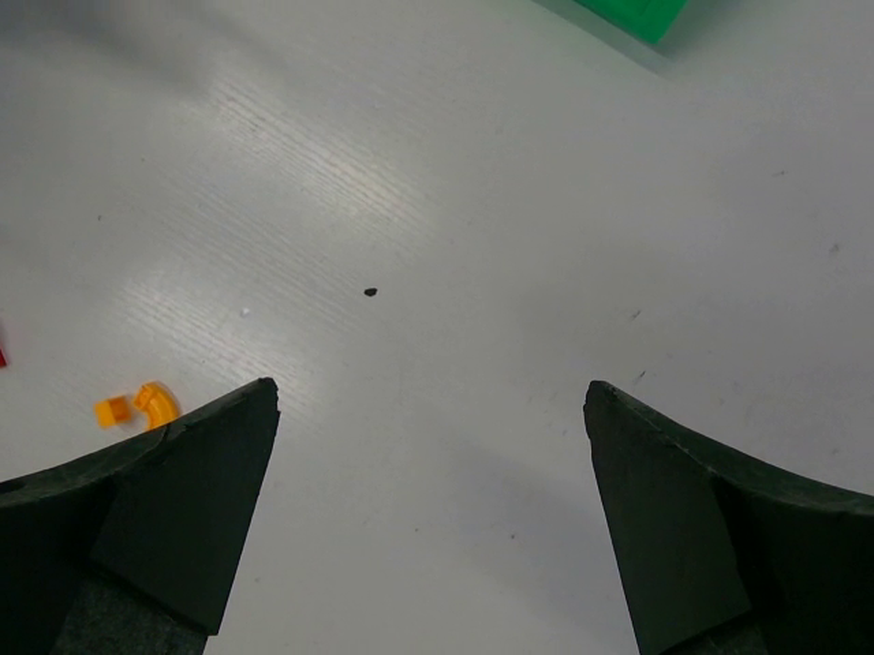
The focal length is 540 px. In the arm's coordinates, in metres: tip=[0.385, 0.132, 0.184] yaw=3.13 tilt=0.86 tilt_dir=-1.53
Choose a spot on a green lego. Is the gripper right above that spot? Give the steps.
Green lego: at (645, 19)
Going straight down, the gripper lands at: (458, 350)
Error right in the image ≈ 0.099 m
Error up in the image ≈ 0.175 m
Image right, in the arm's axes = (cos(yaw), sin(yaw)) = (cos(3.13), sin(3.13)) = (-1.000, 0.012)
Image up, in the arm's axes = (-sin(yaw), cos(yaw)) = (-0.012, -1.000)
Move = error right · image right + error up · image up = 0.099 · (-1.000, 0.012) + 0.175 · (-0.012, -1.000) = (-0.101, -0.174) m
Goal = tip + move = (0.385, 0.132) + (-0.101, -0.174) = (0.284, -0.042) m
Distance to move = √((-0.101)² + (-0.174)²) = 0.201 m
Lined up (within 0.02 m)? 0.201 ≥ 0.02, so no
